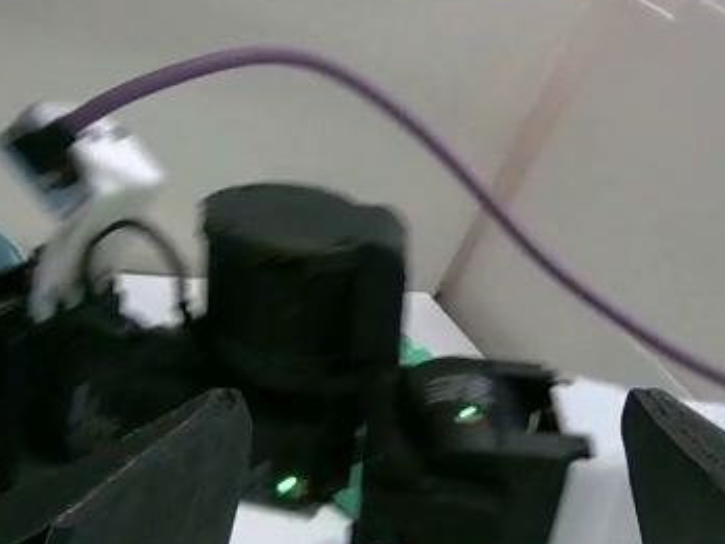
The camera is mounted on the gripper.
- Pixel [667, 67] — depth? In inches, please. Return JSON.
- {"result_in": 37.0}
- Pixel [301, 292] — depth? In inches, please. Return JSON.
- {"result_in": 10.2}
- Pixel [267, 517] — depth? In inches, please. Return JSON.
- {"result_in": 25.4}
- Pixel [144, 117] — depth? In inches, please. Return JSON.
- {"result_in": 30.5}
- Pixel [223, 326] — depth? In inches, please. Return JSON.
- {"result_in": 10.7}
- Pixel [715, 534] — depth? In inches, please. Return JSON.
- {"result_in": 3.7}
